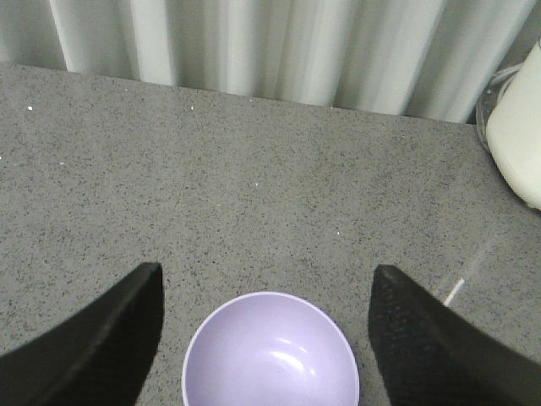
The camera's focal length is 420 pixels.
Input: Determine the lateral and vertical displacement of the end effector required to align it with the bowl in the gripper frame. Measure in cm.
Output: Left by 0.1 centimetres, down by 19.1 centimetres.
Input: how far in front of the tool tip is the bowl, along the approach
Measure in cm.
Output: 19.2 centimetres.
